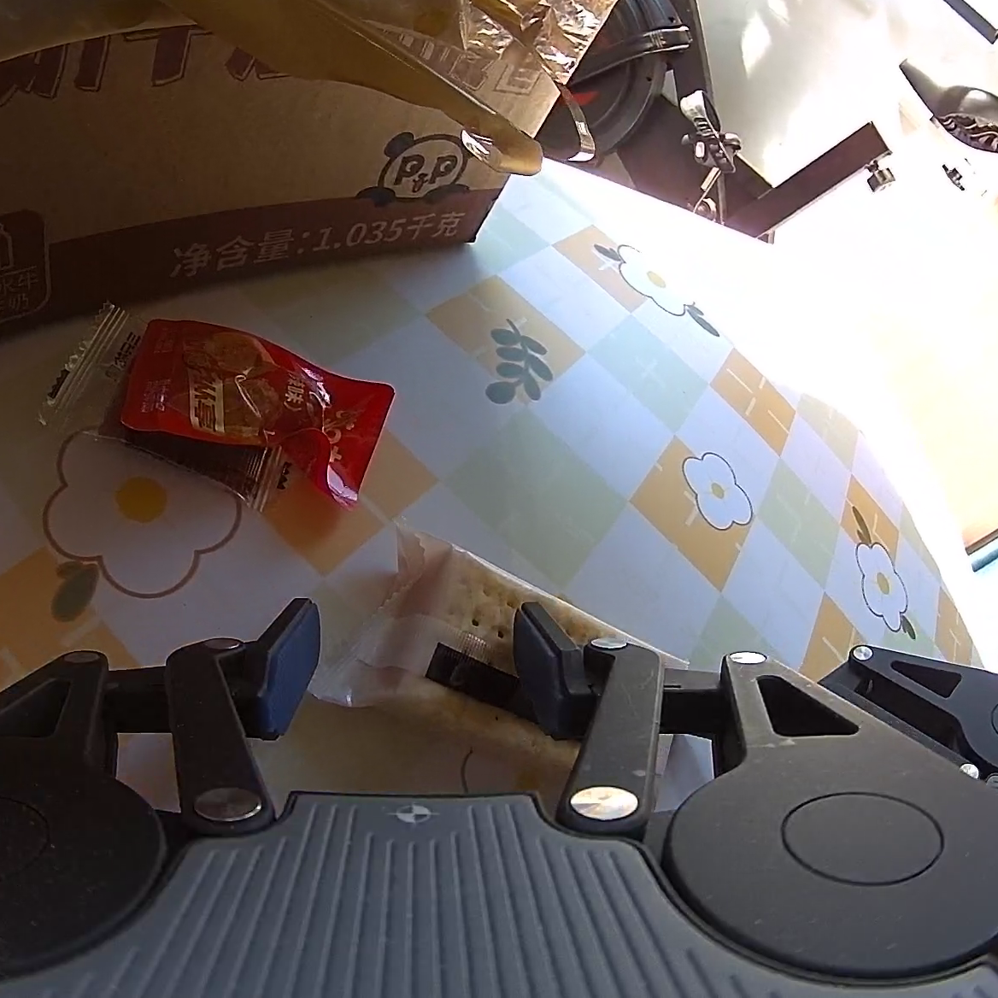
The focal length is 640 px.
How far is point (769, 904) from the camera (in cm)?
4.1
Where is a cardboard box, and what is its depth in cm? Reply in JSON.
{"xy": [7, 197], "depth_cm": 13.1}
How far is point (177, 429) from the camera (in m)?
0.162
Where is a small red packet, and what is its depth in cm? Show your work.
Location: (211, 383)
Endpoints: (133, 361), (374, 448)
Size in pixels = sqrt((374 - 133)^2 + (448 - 361)^2) = 256 px
Real size ≈ 7.7 cm
Depth = focal length * real size / size in pixels = 640 * 7.7 / 256 = 19.2 cm
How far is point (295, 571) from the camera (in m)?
0.174
